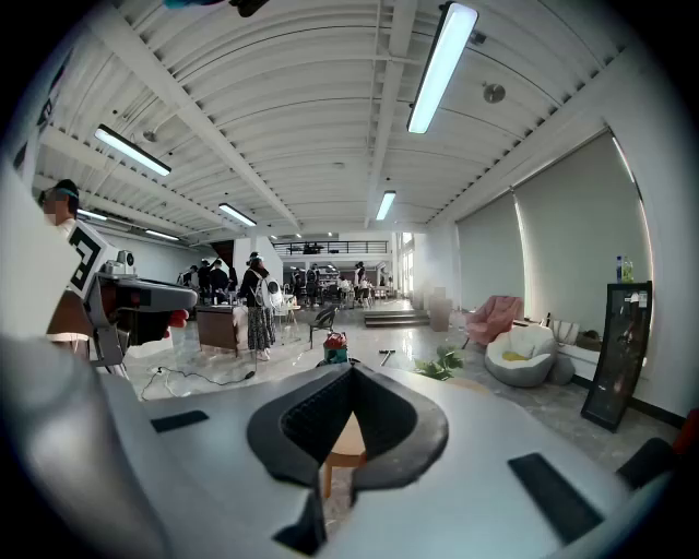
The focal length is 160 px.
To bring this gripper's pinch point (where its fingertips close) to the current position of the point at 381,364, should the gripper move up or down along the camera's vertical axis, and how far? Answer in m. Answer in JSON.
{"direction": "down", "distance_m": 1.063}

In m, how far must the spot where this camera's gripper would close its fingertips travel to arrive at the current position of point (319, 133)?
2.362

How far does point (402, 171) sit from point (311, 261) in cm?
366.8

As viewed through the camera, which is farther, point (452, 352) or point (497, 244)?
point (497, 244)

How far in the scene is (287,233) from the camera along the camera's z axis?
4.405 meters

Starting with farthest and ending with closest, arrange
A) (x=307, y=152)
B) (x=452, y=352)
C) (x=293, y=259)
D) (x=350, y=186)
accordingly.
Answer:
1. (x=293, y=259)
2. (x=350, y=186)
3. (x=307, y=152)
4. (x=452, y=352)

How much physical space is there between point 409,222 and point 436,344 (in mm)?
3402

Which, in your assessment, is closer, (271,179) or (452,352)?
(452,352)

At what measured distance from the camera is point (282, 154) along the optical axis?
1856mm

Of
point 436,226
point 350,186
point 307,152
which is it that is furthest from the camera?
point 436,226

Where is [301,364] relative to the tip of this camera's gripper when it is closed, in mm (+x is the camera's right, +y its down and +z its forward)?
(-678, 1077, 1974)

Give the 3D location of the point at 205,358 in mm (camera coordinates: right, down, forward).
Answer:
(-2156, 1137, 1836)

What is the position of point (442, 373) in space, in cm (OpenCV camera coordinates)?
(47.8, 48.6, 74.2)

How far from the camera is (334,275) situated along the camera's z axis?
5.180 m

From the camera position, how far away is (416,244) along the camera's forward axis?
4849mm

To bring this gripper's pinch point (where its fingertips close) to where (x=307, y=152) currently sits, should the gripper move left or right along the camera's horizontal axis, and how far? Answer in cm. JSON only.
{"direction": "left", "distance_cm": 60.0}

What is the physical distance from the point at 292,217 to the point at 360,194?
1835 millimetres

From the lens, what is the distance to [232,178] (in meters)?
2.172

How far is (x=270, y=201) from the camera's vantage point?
2.847 m

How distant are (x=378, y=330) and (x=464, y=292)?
2.158 meters

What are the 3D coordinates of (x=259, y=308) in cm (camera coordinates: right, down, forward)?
(-129.1, 37.3, 211.8)

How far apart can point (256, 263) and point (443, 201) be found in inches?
151.80

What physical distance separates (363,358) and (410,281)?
345.0 cm

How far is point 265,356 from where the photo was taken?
6.999 ft

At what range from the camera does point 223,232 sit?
4.400 meters

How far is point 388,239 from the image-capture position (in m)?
5.129

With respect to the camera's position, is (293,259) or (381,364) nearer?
(381,364)
